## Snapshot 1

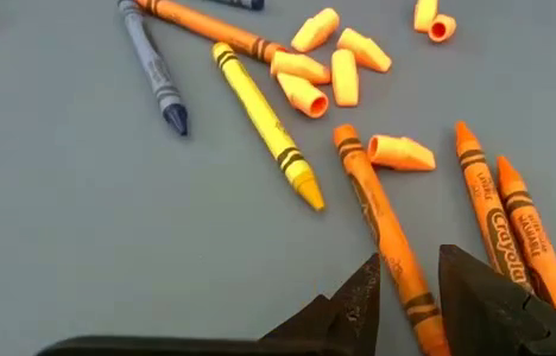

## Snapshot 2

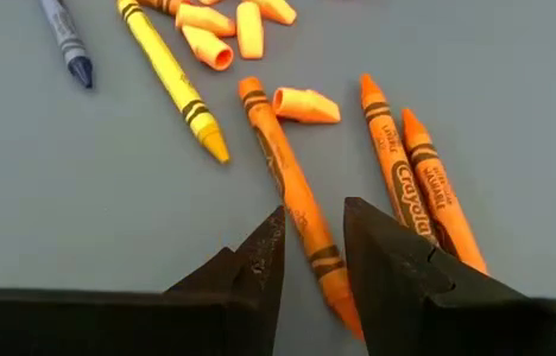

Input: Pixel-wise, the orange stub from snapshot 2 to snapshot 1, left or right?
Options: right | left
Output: right
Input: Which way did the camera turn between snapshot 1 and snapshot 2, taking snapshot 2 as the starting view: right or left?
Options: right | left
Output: left
